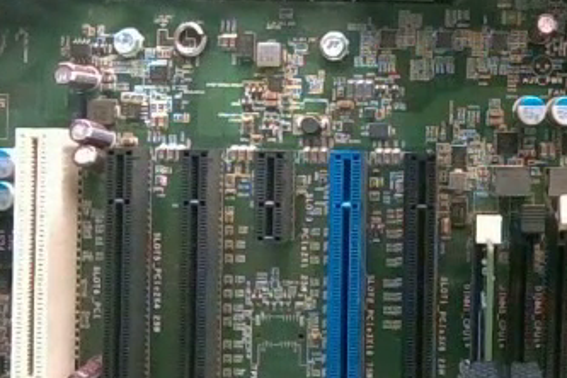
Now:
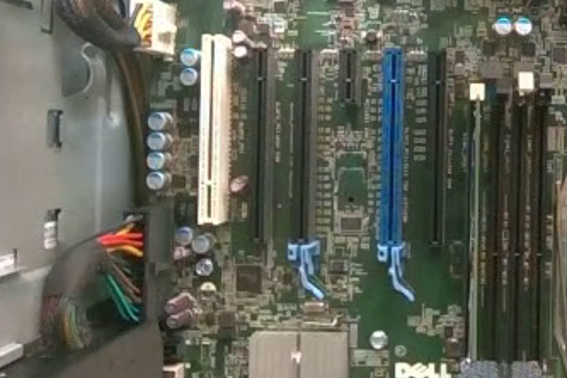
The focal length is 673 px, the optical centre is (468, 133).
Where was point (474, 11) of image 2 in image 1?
[482, 81]
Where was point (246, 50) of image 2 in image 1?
[96, 152]
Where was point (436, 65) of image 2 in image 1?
[419, 176]
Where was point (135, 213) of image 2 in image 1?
out of view
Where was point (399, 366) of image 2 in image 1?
out of view
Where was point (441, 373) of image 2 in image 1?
out of view
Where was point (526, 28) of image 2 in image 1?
out of view
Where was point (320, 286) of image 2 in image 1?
out of view
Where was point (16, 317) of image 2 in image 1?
out of view
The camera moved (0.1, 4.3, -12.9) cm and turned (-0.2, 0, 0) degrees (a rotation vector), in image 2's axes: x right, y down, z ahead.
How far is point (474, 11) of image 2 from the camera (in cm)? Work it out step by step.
In image 1: (482, 81)
Lens distortion: small
With the camera's turn undone = (482, 81) rotated by (0.2, 0, 0) degrees = (482, 79)
Disparity in y = 79 - 11 = 68 px
Pixels from centre = 79 - 133 = -54 px
Depth = (focal length × move down - pixels from centre × move ahead) / disparity = (673 × 4.3 - (-54) × (-12.9)) / 68 = (2893.9 - 696.6) / 68 = 2197.3 / 68 = 32.3 cm
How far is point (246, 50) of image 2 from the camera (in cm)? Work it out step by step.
In image 1: (96, 152)
Lens distortion: small
With the camera's turn undone = (96, 152) rotated by (0.2, 0, 0) degrees = (96, 150)
Disparity in x = 96 - 246 = -150 px
Pixels from centre = 96 - 468 = -372 px
Depth = (focal length × move right - pixels from centre × move ahead) / disparity = (673 × 0.1 - (-372) × (-12.9)) / (-150) = (67.3 - 4798.8) / (-150) = -4731.5 / (-150) = 31.5 cm
